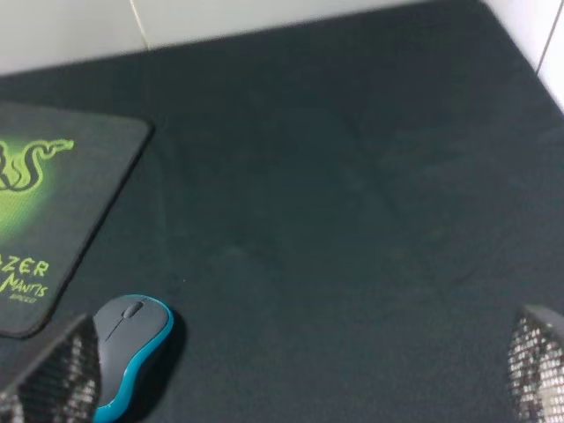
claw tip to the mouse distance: 294 mm
